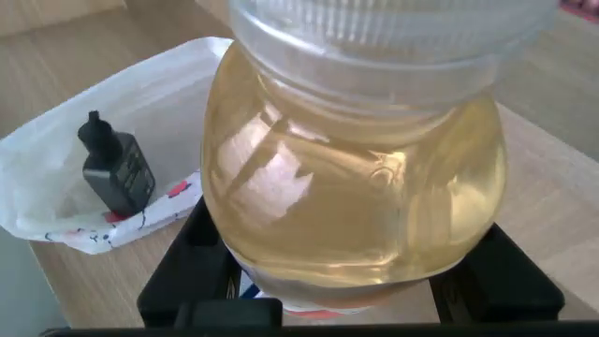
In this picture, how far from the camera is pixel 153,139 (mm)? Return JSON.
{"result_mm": 451}
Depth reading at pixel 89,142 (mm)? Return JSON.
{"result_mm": 313}
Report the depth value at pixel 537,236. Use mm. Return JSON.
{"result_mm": 404}
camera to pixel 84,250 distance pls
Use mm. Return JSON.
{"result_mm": 359}
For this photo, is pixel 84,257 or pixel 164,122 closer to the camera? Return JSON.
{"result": "pixel 84,257"}
